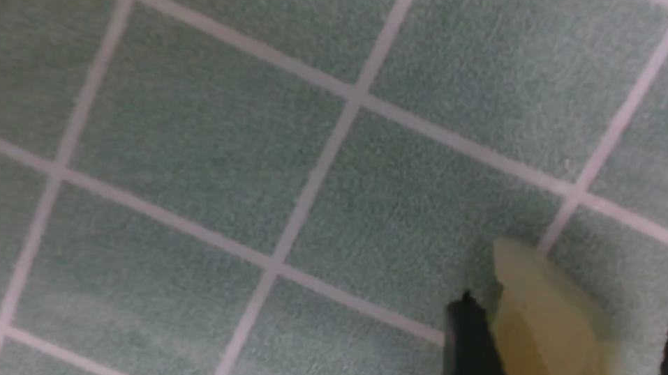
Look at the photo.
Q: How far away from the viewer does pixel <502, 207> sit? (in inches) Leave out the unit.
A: 5.1
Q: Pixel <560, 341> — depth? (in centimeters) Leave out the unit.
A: 11.4
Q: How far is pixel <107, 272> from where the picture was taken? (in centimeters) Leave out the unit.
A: 13.6
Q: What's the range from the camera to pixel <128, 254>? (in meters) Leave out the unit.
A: 0.135
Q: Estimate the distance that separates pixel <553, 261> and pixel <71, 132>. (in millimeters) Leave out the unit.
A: 102
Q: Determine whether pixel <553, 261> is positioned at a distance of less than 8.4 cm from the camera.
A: no
